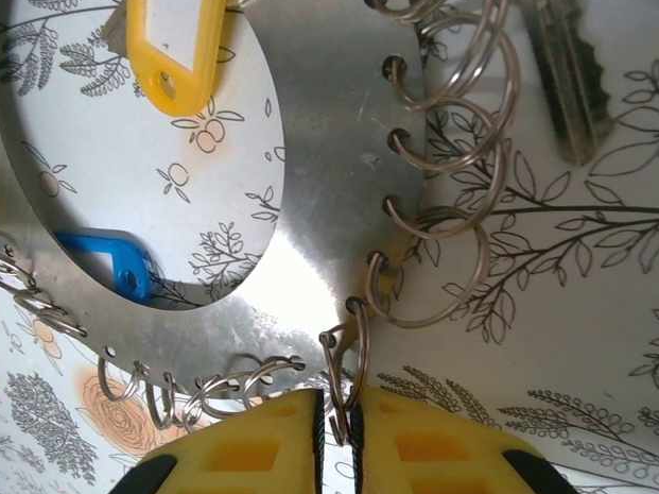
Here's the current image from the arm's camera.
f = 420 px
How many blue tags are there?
Just one
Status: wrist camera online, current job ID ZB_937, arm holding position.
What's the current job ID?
The current job ID is ZB_937.
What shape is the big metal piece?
A flat ring
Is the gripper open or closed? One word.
Closed
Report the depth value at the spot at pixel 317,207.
Looking through the camera, the spot at pixel 317,207 is about 83 millimetres away.
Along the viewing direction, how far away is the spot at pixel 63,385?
Seen from the camera, the spot at pixel 63,385 lies at a depth of 167 millimetres.
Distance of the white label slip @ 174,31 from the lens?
In this image, the depth of the white label slip @ 174,31 is roughly 80 millimetres.
